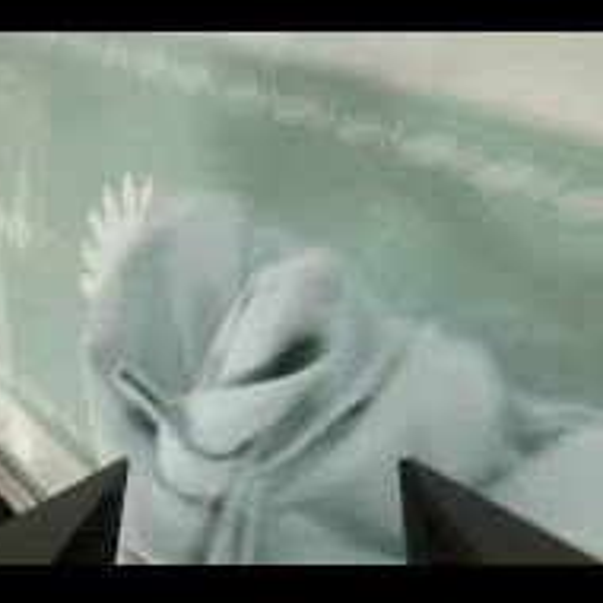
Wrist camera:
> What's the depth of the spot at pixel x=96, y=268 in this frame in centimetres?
~46.2 cm
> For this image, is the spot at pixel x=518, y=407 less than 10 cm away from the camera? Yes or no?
No
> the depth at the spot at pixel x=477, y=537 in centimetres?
~14.6 cm
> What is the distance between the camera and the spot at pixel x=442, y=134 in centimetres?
~29.1 cm
